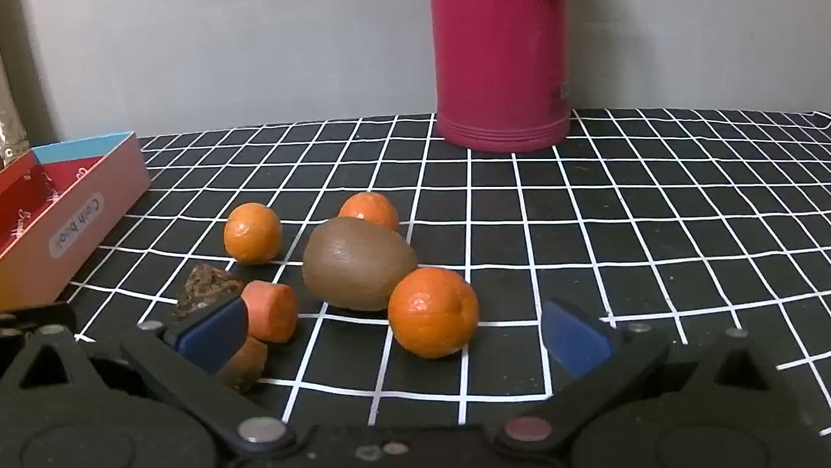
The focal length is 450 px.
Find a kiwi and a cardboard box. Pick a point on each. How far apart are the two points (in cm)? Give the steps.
Kiwi: at (354, 261), depth: about 22.1 cm
Cardboard box: at (14, 245), depth: about 21.6 cm
Difference in the image plane: about 23.1 cm
Depth difference = 22.1 - 21.6 = 0.5 cm
Straight-line distance = sqrt(difference in the image plane^2 + depth difference^2) = sqrt(23.1^2 + 0.5^2) = 23.1 cm
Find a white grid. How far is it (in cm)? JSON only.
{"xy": [721, 124], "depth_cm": 40.0}
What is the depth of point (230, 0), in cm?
47.7
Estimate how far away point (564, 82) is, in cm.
37.6
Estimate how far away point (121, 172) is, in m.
0.35
